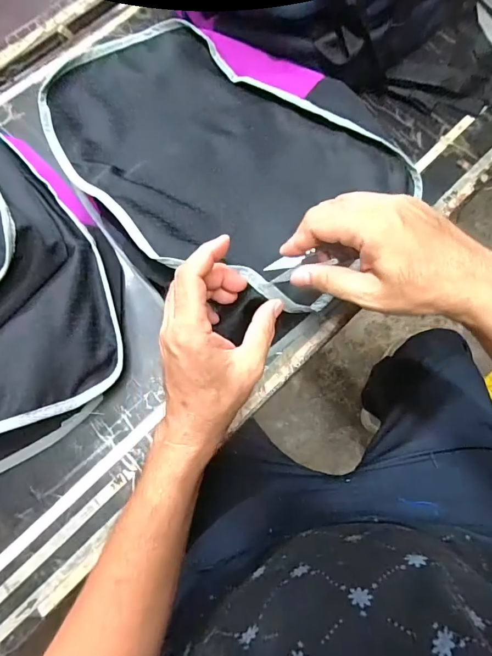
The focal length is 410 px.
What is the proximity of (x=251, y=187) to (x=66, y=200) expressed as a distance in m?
0.222

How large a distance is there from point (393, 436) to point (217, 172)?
0.414 metres

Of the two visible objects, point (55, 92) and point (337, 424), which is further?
point (337, 424)

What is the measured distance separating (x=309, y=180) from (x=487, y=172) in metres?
0.252

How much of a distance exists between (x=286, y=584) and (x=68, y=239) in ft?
1.344

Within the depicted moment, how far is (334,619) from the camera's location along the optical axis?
278 mm

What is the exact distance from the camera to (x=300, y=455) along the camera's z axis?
1150 mm

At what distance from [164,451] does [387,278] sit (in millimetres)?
215

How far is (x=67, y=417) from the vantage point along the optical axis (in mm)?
461

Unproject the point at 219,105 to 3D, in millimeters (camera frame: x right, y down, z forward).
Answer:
(-33, -280, 517)

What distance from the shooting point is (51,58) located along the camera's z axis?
2.053ft

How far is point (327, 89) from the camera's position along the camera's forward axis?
0.501 metres

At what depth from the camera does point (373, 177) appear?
455mm

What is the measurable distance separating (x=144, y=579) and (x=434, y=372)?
0.475m

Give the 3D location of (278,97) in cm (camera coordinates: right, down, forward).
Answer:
(4.0, -28.5, 51.0)

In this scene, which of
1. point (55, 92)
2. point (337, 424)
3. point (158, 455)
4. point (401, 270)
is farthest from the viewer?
point (337, 424)

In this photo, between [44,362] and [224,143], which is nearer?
[44,362]

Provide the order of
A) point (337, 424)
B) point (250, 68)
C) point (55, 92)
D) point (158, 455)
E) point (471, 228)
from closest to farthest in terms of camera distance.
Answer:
point (158, 455) → point (55, 92) → point (250, 68) → point (337, 424) → point (471, 228)

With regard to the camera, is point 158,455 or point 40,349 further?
point 40,349

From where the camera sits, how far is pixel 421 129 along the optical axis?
56.5 cm

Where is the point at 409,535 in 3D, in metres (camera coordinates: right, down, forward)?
(0.151, 0.191, 0.379)

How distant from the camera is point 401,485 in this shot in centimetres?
50.3

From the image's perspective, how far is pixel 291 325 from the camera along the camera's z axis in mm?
478
